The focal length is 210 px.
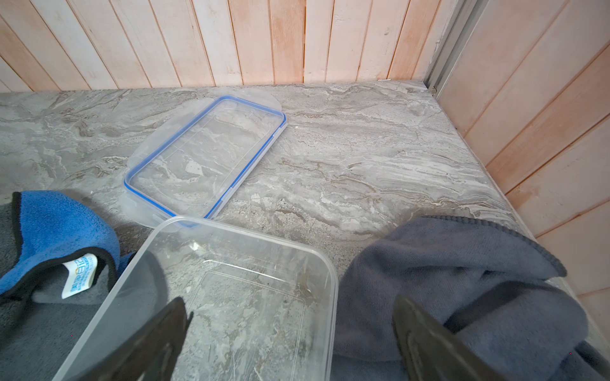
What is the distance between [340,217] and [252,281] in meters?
0.128

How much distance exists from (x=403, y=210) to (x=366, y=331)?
160mm

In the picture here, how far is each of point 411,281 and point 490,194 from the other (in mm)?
206

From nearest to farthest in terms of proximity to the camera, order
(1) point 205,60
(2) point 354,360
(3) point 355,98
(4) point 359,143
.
(2) point 354,360 → (4) point 359,143 → (3) point 355,98 → (1) point 205,60

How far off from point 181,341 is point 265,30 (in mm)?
485

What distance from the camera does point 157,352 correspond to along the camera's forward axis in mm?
75

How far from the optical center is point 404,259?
0.601 feet

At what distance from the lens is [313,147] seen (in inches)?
13.68

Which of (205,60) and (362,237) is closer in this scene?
(362,237)

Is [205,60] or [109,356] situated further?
[205,60]

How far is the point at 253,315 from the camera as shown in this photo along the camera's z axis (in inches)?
8.34

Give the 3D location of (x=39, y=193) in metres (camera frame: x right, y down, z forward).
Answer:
(-0.315, 0.007, 0.265)

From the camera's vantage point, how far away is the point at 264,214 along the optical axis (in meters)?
0.279

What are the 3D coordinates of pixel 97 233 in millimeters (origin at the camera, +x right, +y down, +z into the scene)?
(-212, 46, 232)

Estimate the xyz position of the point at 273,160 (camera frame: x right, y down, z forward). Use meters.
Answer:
(-0.031, -0.040, 0.334)

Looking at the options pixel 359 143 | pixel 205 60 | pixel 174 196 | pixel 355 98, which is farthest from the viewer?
pixel 205 60

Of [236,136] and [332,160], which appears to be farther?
[236,136]

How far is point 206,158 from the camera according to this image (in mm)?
340

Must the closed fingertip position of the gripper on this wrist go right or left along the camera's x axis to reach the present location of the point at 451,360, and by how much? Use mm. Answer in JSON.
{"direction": "right", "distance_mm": 45}

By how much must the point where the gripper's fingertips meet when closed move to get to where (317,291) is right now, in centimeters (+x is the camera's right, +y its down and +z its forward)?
(2.5, 5.1, 12.8)

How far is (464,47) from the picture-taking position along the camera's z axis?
402 millimetres

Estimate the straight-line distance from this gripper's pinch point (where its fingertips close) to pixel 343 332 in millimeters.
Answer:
107

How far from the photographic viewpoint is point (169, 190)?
12.02 inches

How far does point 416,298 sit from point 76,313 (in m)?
0.313

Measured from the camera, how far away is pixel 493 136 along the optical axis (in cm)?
35.3

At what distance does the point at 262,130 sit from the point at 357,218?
213 mm

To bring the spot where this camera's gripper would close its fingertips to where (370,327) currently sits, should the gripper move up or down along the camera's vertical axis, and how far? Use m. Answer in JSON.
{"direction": "down", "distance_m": 0.050}
